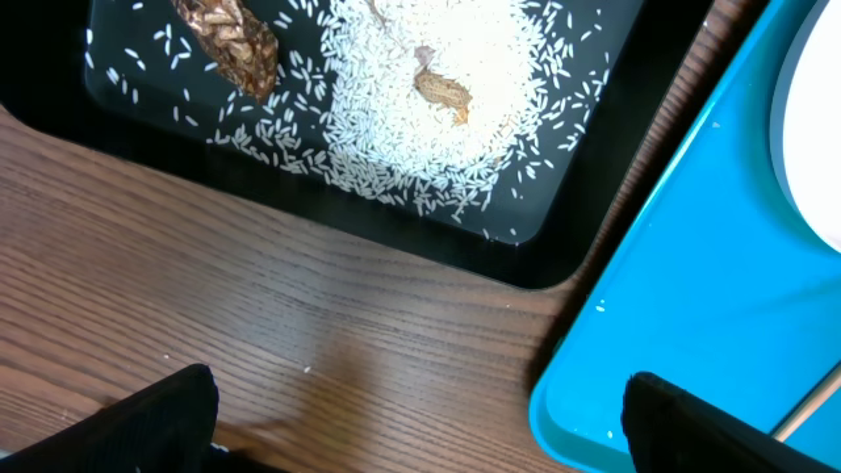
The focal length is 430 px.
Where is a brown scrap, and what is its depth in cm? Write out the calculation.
Pixel: (442, 91)
Edge pixels: (421, 72), (469, 113)
Size in pixels = √((469 - 421)² + (113 - 72)²) = 63 px
Real size ≈ 3.1 cm
Distance from the camera = focal length × real size / size in pixels = 430 × 3.1 / 63 = 21.2 cm
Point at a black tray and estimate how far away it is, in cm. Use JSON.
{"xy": [47, 93], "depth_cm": 18.9}
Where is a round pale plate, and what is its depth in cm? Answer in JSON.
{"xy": [807, 153], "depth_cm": 21.5}
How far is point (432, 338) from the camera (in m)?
0.262
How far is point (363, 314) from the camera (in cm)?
25.5
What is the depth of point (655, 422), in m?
0.083
